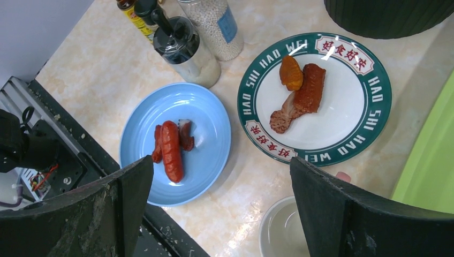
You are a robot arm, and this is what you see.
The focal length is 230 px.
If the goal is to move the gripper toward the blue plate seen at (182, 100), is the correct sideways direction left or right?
Left.

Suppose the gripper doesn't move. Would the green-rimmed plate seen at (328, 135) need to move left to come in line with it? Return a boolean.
True

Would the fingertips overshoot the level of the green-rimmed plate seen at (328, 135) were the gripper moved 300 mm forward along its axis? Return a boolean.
True

